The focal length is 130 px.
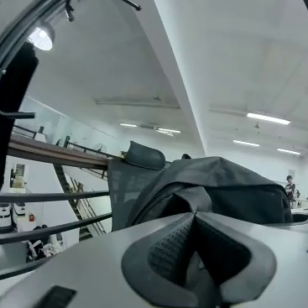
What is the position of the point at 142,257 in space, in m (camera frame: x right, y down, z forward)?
(-0.008, 0.051, 0.056)

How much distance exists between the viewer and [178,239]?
8.4cm

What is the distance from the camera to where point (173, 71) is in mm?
1400

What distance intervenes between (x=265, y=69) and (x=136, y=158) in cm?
321.6

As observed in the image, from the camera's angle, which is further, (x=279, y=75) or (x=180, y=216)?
(x=279, y=75)

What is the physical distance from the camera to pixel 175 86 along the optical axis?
1698mm

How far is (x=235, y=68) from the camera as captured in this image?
2116 mm

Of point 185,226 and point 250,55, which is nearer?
point 185,226

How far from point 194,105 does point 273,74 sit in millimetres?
2087

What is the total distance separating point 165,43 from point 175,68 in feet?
1.162

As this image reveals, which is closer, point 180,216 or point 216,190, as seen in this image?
point 180,216

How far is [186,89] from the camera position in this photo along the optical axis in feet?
5.588

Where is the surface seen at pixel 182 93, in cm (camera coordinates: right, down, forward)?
(39.8, -93.0, 179.6)

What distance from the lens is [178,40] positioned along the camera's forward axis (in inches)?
44.00

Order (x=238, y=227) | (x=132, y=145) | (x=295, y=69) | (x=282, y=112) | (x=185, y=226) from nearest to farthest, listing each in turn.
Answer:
1. (x=238, y=227)
2. (x=185, y=226)
3. (x=132, y=145)
4. (x=295, y=69)
5. (x=282, y=112)

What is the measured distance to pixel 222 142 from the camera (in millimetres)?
5508

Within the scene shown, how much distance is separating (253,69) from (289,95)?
136.2cm

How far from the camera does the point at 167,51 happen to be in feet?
3.656

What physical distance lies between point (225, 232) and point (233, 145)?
642.1 cm

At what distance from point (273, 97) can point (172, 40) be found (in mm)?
3325

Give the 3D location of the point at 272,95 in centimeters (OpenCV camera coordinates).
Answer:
(307.2, -165.5, 224.7)

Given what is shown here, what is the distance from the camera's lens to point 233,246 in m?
0.055

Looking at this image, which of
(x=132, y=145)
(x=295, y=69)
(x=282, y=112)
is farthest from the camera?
(x=282, y=112)
